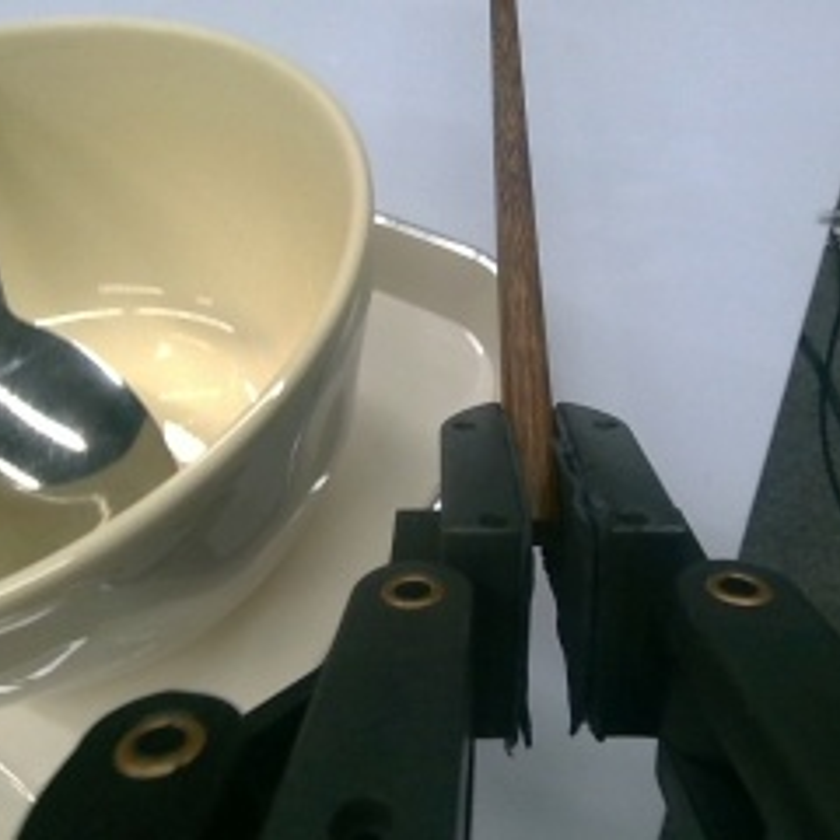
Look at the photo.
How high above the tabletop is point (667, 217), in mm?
approximately 0 millimetres
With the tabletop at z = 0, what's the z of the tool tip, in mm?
approximately 42 millimetres
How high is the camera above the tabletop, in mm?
approximately 137 millimetres
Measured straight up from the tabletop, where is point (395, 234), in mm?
approximately 18 millimetres
